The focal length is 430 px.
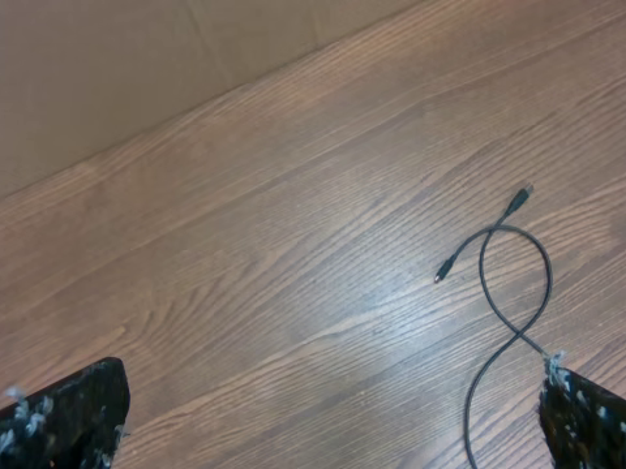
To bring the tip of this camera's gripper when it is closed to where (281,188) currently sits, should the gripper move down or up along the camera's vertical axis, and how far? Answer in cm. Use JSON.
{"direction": "up", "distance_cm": 9.6}

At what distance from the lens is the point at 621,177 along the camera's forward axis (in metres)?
0.515

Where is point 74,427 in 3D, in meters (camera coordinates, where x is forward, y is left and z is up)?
(0.080, 0.044, -0.036)

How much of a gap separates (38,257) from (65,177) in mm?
119

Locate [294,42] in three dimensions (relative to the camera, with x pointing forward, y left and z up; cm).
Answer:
(60.8, 2.6, 27.6)

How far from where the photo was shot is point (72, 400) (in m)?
0.079

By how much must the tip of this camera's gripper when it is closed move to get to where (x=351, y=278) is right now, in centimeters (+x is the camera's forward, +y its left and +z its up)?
(43.2, -4.3, -2.0)

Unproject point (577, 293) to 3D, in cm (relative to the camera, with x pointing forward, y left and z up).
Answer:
(48.1, -31.4, -7.1)

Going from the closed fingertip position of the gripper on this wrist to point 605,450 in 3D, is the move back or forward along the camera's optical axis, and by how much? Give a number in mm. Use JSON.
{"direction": "back", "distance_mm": 24}

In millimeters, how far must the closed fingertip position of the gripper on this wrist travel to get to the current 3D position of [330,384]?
423

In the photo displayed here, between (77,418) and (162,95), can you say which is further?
(162,95)

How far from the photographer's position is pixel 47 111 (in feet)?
1.785

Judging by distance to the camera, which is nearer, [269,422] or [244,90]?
[269,422]

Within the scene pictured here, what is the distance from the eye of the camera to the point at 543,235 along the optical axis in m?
0.508

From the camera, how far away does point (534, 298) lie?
1.599 ft

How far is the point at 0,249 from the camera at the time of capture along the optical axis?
2.002 feet

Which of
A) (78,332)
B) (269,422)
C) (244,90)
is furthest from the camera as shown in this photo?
(244,90)

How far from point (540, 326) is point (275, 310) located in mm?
316

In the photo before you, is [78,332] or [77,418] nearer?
[77,418]

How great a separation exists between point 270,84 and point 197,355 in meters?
0.393

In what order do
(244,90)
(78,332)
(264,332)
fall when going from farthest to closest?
1. (244,90)
2. (78,332)
3. (264,332)

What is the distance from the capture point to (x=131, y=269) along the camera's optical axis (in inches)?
22.59

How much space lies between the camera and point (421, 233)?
531 millimetres

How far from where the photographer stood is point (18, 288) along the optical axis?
23.17 inches

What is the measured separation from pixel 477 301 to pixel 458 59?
13.82 inches

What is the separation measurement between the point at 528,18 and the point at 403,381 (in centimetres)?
54.9

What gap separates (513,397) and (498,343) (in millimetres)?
61
